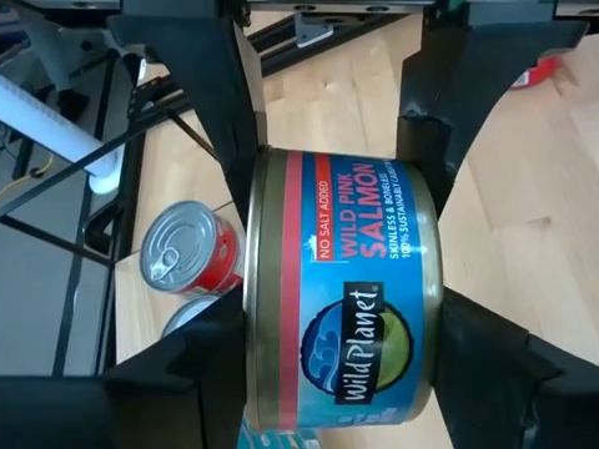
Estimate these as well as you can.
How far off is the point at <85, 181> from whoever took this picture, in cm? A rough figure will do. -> 214
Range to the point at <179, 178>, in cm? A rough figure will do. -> 55
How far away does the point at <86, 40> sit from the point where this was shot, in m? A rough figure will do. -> 2.74
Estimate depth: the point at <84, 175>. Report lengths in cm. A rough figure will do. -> 216
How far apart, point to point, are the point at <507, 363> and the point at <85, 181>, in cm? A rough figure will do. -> 239
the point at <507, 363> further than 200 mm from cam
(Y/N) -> N
